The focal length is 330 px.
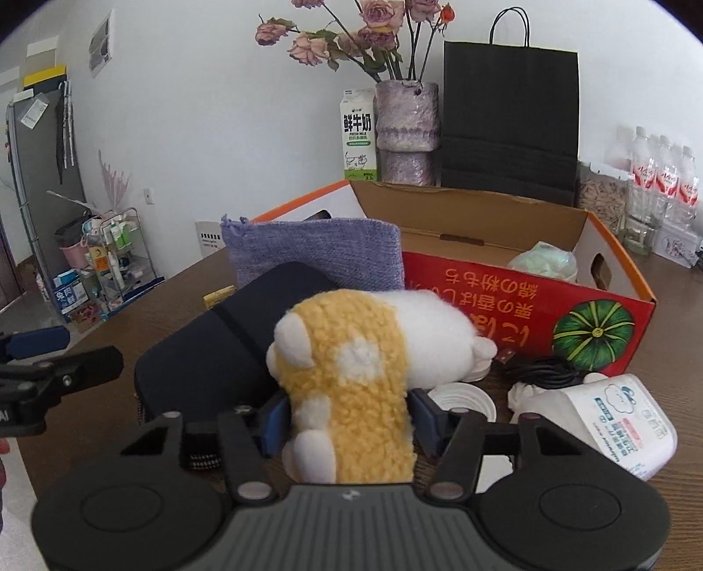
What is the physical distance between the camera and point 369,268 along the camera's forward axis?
0.643 ft

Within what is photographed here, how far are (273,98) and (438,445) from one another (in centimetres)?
94.6

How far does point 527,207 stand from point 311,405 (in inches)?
13.89

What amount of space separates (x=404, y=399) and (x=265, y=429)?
59 millimetres

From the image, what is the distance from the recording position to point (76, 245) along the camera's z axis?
1.412 meters

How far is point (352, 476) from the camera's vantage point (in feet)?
0.358

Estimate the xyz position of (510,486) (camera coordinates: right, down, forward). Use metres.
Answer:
(0.031, 0.033, 0.053)

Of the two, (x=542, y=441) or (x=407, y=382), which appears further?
(x=407, y=382)

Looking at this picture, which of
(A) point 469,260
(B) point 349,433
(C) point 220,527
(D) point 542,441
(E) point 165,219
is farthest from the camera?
(E) point 165,219

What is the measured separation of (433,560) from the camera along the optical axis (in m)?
0.038

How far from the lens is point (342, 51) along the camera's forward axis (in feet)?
1.542

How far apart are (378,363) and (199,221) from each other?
1.268 m

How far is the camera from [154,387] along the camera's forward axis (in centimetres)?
15.4

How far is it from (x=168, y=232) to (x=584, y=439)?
1615 millimetres

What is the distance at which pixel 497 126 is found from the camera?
46.1 cm

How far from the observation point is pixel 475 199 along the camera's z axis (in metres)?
0.363

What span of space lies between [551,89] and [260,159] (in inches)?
31.20

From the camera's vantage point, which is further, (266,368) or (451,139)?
(451,139)

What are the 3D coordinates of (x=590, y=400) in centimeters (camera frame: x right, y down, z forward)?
(11.4, 4.0, 12.2)

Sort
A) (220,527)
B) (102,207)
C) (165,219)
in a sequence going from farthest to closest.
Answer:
(102,207) > (165,219) > (220,527)

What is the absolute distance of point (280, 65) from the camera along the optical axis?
66.9cm

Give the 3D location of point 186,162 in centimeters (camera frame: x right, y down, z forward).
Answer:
(-63.4, -59.1, 103.1)

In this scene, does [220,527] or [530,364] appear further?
[530,364]
